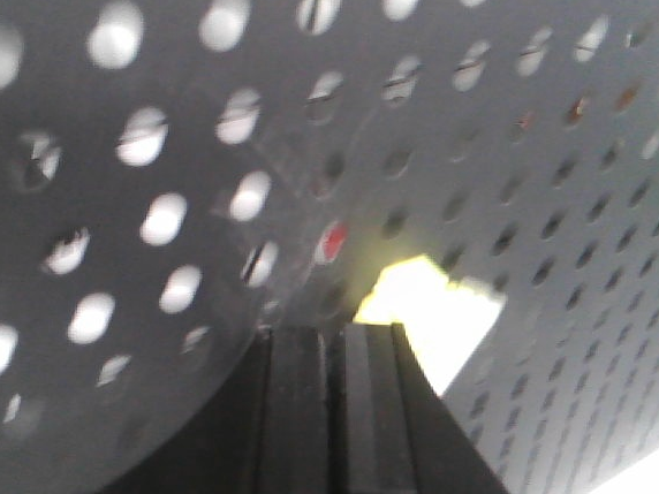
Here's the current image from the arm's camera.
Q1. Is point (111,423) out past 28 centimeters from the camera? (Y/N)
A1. N

